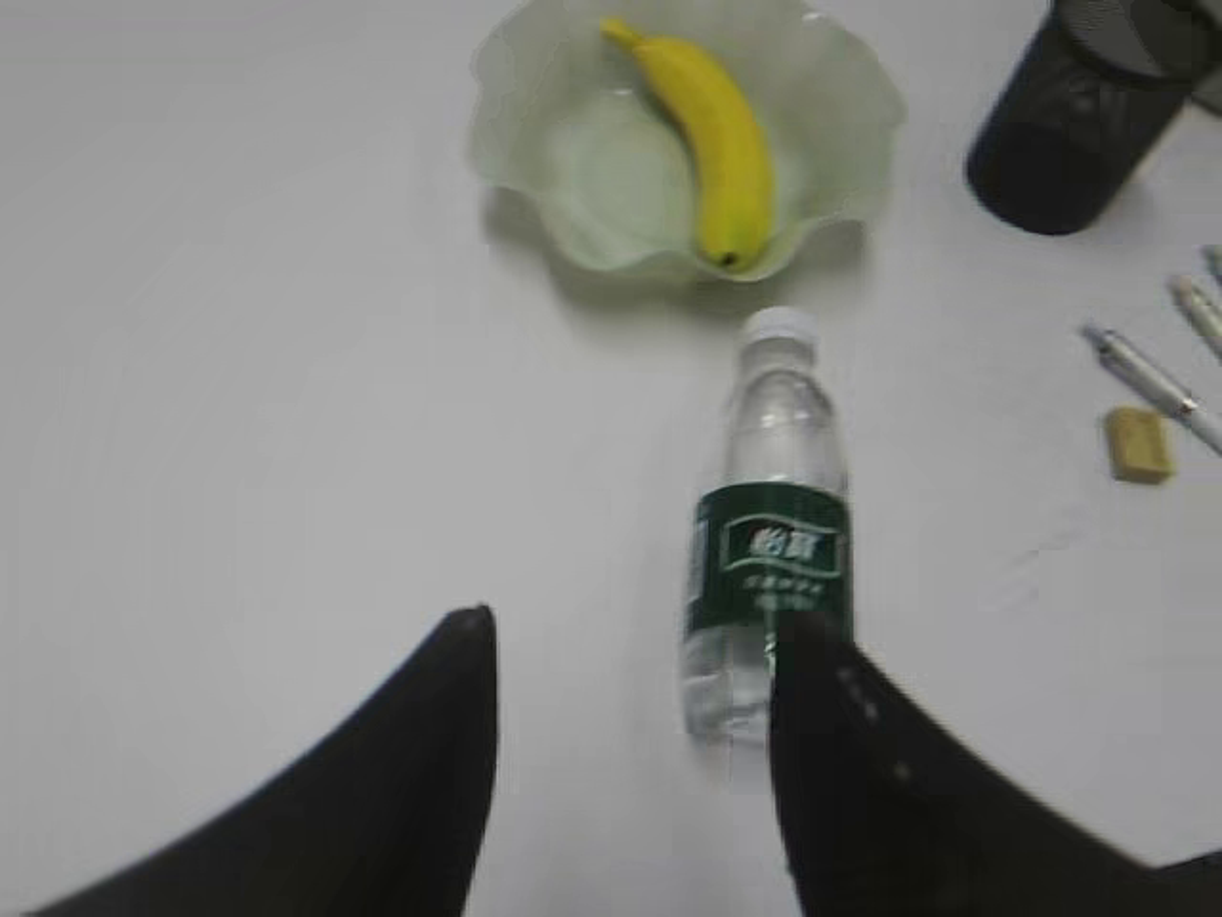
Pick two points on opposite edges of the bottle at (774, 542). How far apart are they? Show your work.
Real span ≈ 17.8 cm
Edges: (757, 741), (796, 309)
Apparent span = √((796 − 757)² + (741 − 309)²) = 434 px
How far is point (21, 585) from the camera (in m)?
0.350
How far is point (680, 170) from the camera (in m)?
0.492
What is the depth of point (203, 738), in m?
0.327
